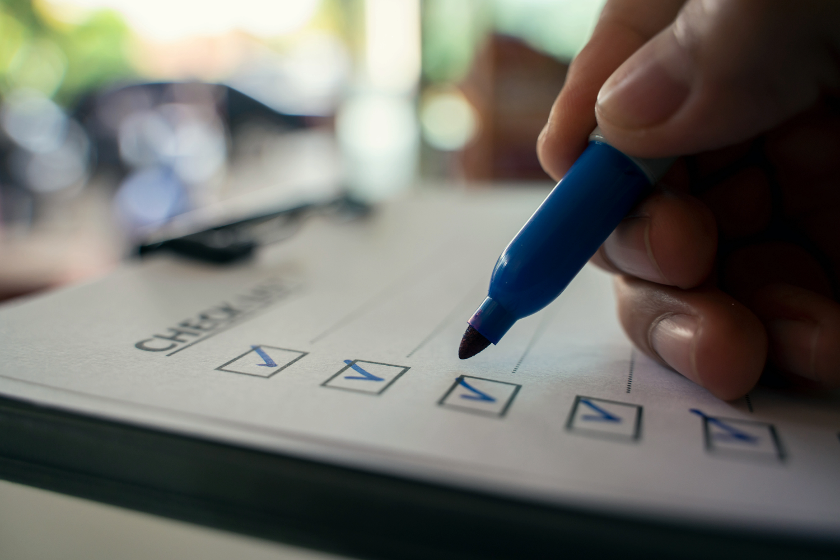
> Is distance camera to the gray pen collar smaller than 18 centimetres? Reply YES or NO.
YES.
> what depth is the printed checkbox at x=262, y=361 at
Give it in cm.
10.2
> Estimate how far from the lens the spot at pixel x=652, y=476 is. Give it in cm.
7.5
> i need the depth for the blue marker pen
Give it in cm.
9.8
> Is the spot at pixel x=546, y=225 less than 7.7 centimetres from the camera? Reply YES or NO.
NO.
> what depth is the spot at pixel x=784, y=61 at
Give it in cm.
8.6
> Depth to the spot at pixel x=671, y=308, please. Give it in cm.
10.4
